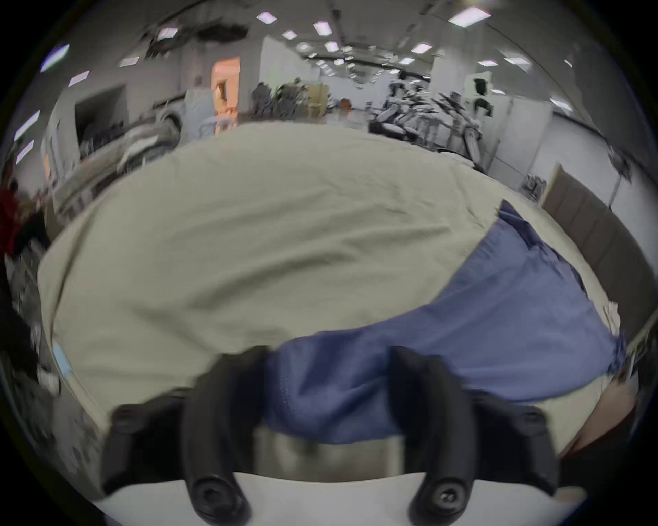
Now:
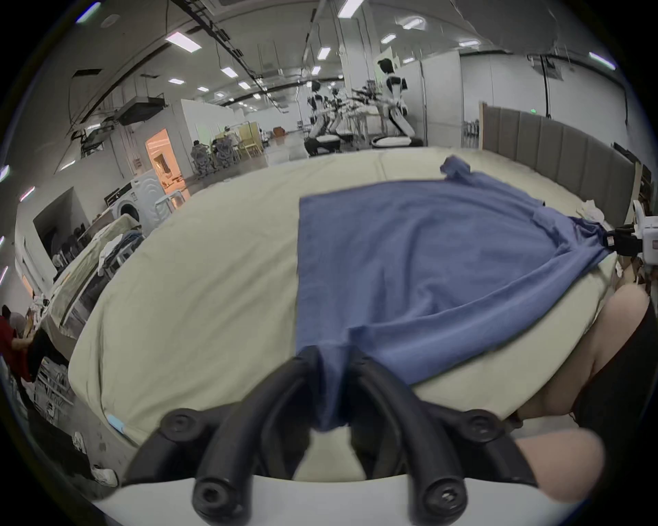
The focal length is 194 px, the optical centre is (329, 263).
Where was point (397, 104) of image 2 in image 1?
[475, 126]
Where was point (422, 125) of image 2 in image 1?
[487, 157]
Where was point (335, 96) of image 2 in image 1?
[416, 92]
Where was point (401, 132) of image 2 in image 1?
[467, 153]
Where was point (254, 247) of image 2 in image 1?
[318, 192]
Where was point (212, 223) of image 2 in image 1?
[265, 152]
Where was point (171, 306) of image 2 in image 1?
[182, 223]
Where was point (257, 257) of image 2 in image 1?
[321, 205]
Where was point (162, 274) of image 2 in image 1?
[185, 183]
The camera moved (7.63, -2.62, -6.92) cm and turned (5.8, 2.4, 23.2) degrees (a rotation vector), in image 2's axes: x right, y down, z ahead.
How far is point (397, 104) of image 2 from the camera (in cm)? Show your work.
Match in image 1: (475, 126)
Lens distortion: too large to triangulate
Depth by eye ≈ 182.6 cm
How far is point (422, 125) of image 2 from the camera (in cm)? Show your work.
Match in image 1: (487, 157)
Lens distortion: too large to triangulate
Depth by eye ≈ 277.2 cm
